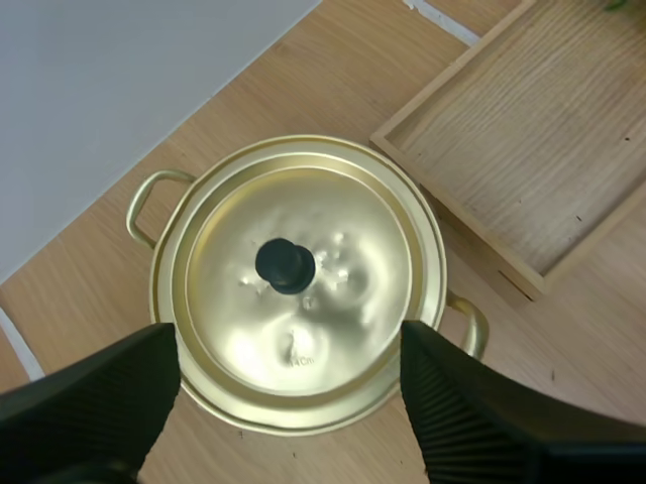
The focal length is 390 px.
What's the range from the camera to the surface at x=242, y=377? Tell me briefly.
=> That's 8.5 in.
how far between the surface at x=385, y=289 and the lid seen at x=343, y=232
Tell me briefly.
=> Close to 1.6 in.
How far is the surface at x=267, y=126 from where the picture was taken? Tell me briefly.
=> Estimated at 13.3 in.
The lid seen at x=343, y=232 is how far from the camera? Tell me briefly.
=> 8.8 in or so.
How far are the surface at x=539, y=413 and the surface at x=242, y=377 from each other? Tell me briefly.
=> It's about 7.1 in.
Compute the depth of the surface at x=385, y=289 in camera coordinates. Tell me briefly.
=> Estimated at 8.3 in.
Find the difference in distance from the camera, the surface at x=601, y=153 versus the surface at x=539, y=413. Tell me briefly.
=> I'd say 8.3 in.
